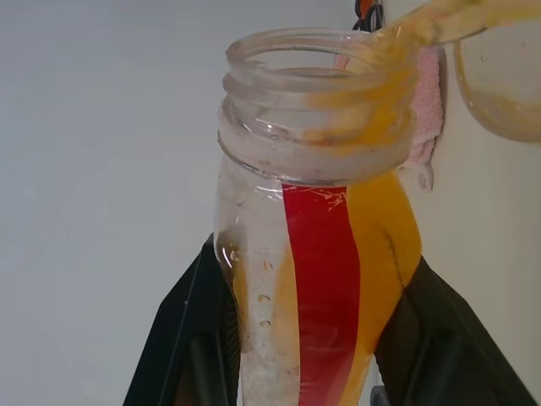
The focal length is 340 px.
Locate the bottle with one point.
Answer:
[317, 255]

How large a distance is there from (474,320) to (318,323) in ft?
0.098

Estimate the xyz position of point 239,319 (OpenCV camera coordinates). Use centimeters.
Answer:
(-0.7, 2.5, 7.2)

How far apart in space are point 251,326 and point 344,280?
23mm

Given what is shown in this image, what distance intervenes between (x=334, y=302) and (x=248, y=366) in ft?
0.097

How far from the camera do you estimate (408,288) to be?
0.212ft

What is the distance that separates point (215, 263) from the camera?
0.240 feet

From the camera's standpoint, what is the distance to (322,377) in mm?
75

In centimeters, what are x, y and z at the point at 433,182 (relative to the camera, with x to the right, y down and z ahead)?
(17.9, -2.5, 36.8)

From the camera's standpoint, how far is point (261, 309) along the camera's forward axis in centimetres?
6.9

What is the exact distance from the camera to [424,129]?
0.348 m

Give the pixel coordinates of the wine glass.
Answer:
(500,76)

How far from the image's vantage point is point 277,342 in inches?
2.81

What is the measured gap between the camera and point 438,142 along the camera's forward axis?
359 millimetres

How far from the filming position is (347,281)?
0.063 m
